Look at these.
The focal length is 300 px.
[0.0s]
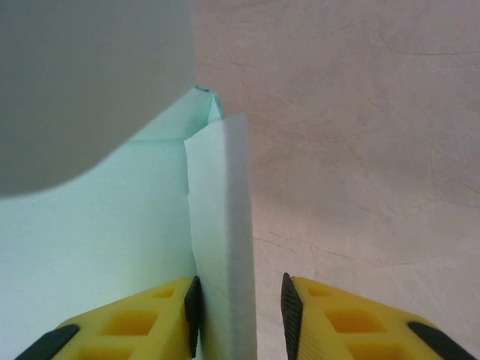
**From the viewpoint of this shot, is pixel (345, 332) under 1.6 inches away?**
no

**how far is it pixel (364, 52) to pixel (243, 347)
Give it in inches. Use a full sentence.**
The actual distance between pixel (364, 52) and pixel (243, 347) is close to 8.3 inches.

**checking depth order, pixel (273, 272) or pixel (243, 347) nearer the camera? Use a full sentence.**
Checking pixel (273, 272) against pixel (243, 347), the one with less depth is pixel (243, 347).

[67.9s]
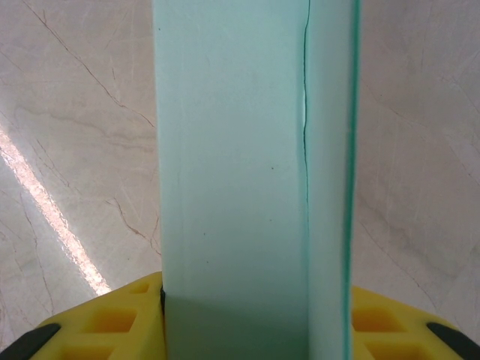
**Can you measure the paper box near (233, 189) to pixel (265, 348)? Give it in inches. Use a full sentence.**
The vector from the paper box near (233, 189) to pixel (265, 348) has a length of 1.6 inches.

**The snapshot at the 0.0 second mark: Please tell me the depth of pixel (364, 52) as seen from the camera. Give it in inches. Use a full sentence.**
Looking through the camera, pixel (364, 52) is about 8.2 inches away.

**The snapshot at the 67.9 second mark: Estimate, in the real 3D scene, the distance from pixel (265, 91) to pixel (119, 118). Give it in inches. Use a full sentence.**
Measured in 3D, the distance from pixel (265, 91) to pixel (119, 118) is 4.8 inches.

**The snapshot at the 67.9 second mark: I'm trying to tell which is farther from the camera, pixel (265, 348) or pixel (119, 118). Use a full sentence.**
Depth comparison of pixel (265, 348) and pixel (119, 118): the farther is pixel (119, 118).

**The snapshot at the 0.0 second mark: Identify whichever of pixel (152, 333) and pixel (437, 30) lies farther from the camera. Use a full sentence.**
Of pixel (152, 333) and pixel (437, 30), the camera is farther from pixel (437, 30).

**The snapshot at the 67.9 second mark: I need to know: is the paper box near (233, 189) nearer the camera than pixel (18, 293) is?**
yes

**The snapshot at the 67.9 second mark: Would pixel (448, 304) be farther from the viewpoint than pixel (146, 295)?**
yes

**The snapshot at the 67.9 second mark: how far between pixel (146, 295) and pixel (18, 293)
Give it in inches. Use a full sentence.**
From pixel (146, 295) to pixel (18, 293) it is 5.7 inches.

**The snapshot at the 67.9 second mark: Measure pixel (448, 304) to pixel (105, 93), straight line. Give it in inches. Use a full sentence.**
As the crow flies, pixel (448, 304) to pixel (105, 93) is 10.0 inches.

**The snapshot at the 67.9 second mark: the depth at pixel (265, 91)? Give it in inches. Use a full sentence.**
The z-distance from the camera to pixel (265, 91) is 2.8 inches.

